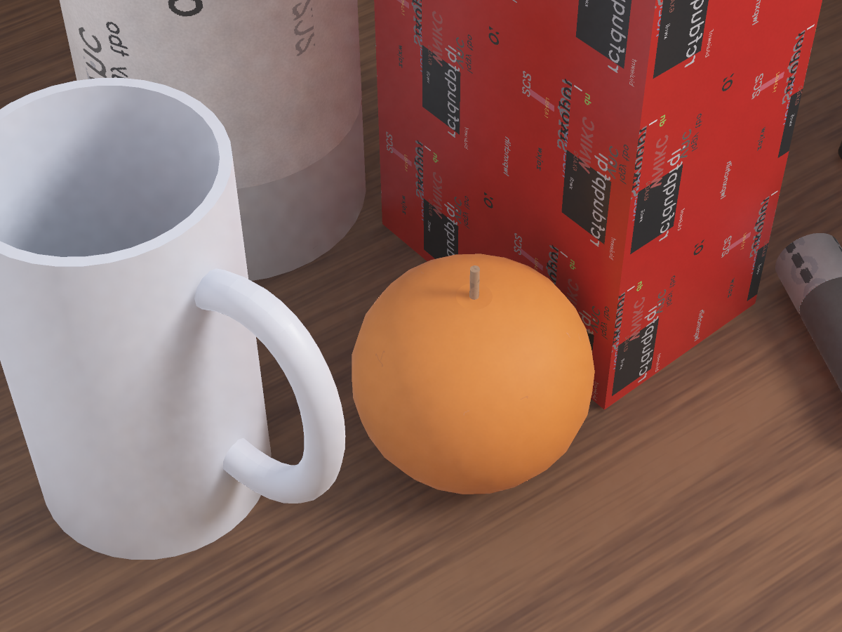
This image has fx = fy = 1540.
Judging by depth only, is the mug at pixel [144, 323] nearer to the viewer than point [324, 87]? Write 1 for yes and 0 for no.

1

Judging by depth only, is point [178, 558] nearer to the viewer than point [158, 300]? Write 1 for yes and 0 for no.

0

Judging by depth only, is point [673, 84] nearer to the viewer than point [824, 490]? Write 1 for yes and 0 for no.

1

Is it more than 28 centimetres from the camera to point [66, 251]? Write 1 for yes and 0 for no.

1

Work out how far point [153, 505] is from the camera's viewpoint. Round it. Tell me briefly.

Around 40 centimetres.

